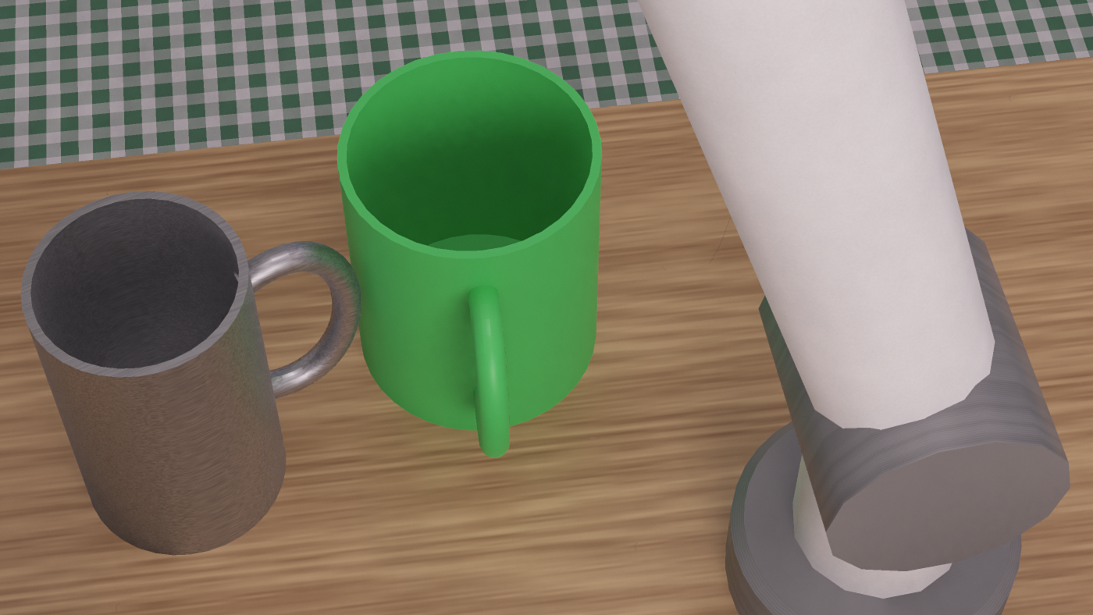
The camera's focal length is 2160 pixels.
Depth to the mug at 194,410, please.
(1) 1272mm
(2) 4656mm
(3) 2434mm
(4) 665mm

4

From the camera, how far is the spot at 254,451?
(1) 710mm
(2) 1104mm
(3) 1717mm

1

Which is nearer in depth, the spot at 786,526 or the spot at 279,222?
(1) the spot at 786,526
(2) the spot at 279,222

1

depth from camera for the spot at 1059,1
(1) 1939mm
(2) 3269mm

1

Distance from camera: which is greater, the spot at 338,130 or the spot at 1042,346?
(1) the spot at 1042,346
(2) the spot at 338,130

2

